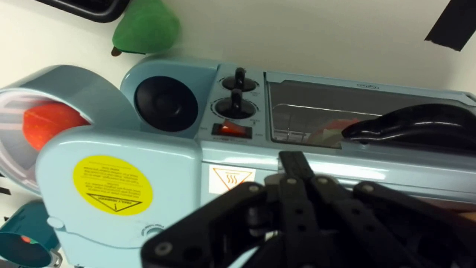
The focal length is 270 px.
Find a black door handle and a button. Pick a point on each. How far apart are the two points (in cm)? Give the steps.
Black door handle: at (416, 126), depth ≈ 20.3 cm
Button: at (232, 128), depth ≈ 21.0 cm
Offset in the image plane ≈ 13.7 cm
Depth offset = 21.0 − 20.3 = 0.7 cm
Straight-line distance = √(offset in the image plane² + depth offset²) = √(13.7² + 0.7²) = 13.7 cm
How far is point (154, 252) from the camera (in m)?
0.085
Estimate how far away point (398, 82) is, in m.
0.372
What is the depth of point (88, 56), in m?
0.376
